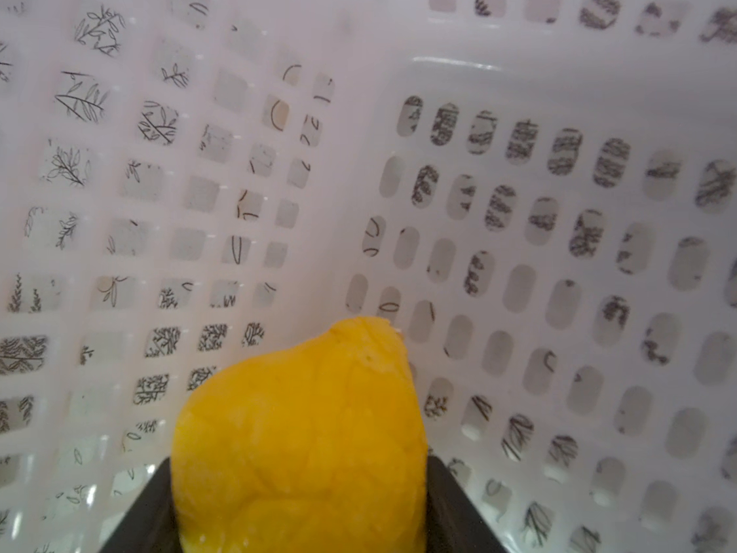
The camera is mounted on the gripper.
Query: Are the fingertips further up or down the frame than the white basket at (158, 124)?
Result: down
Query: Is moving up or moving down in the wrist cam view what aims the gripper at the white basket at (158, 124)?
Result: up
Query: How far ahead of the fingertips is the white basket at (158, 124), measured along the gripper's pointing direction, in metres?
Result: 0.020
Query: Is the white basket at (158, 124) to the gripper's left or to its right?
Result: left
